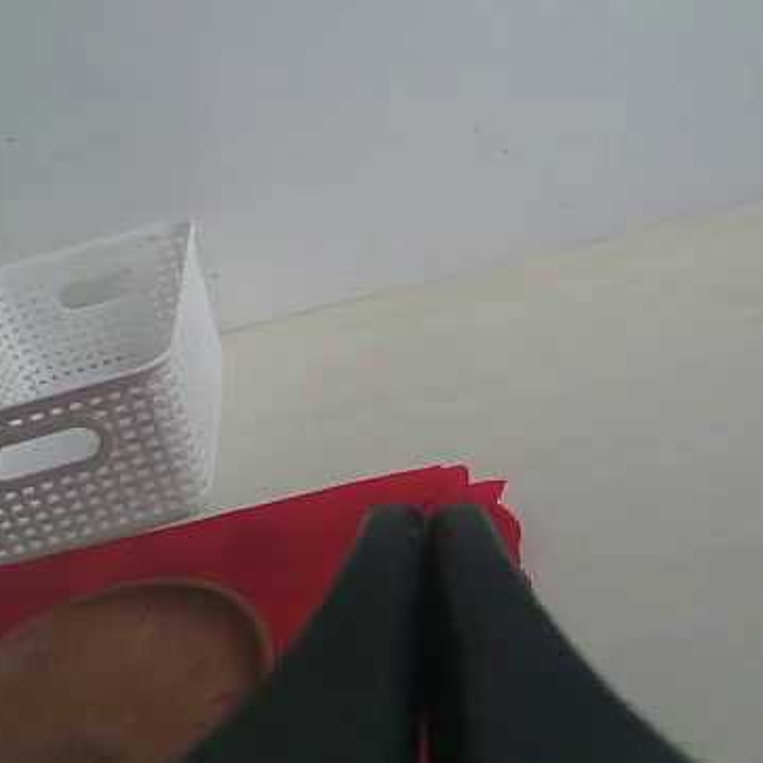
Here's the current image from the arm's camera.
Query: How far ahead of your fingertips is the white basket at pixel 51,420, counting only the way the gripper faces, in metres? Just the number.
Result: 0.329
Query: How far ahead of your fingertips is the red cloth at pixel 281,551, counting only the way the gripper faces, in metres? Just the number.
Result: 0.287
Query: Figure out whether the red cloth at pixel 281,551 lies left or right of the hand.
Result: left
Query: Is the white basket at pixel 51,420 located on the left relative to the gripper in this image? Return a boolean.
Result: true
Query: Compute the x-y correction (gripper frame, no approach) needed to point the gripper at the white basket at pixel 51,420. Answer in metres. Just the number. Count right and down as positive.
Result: [-0.166, 0.148]
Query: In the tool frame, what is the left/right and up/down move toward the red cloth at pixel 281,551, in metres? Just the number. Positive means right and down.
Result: [-0.058, 0.191]
